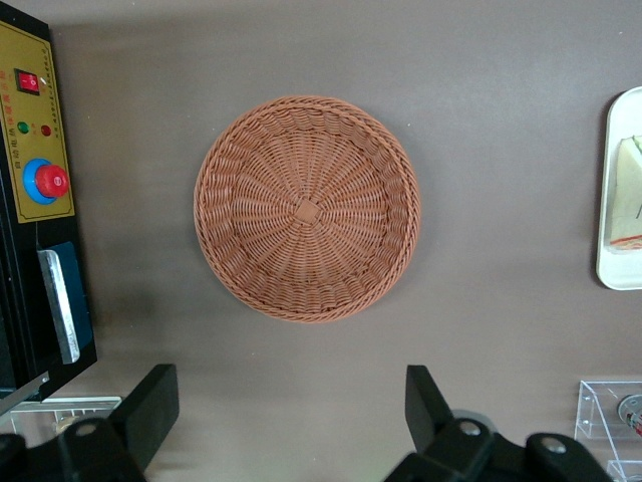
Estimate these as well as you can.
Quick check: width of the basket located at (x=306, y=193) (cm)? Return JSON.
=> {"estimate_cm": 28.8}
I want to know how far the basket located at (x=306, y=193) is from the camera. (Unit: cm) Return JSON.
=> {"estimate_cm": 53.2}
